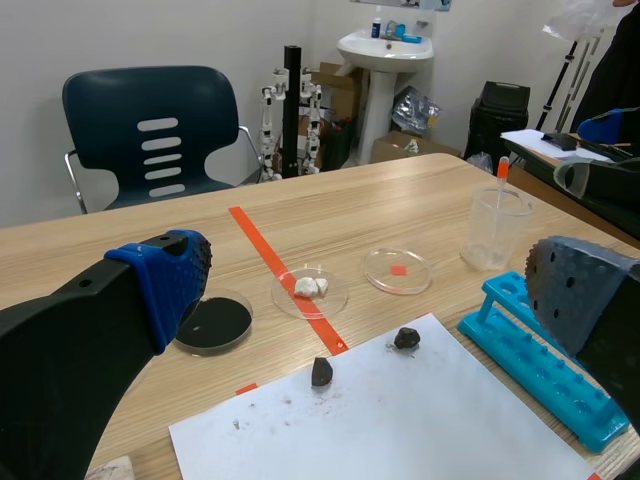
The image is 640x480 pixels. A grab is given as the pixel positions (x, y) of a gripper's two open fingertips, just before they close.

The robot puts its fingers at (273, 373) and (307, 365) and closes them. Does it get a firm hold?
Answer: No

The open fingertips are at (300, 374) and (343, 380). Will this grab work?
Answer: Yes

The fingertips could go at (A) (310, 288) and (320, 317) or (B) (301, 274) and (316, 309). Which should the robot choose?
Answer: B

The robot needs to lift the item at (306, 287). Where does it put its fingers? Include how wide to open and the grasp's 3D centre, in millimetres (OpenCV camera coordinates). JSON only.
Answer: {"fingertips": [[288, 293], [331, 284]], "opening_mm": 55, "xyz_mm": [-16, 50, 473]}

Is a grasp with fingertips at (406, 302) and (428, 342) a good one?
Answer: No

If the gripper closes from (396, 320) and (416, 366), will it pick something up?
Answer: Yes

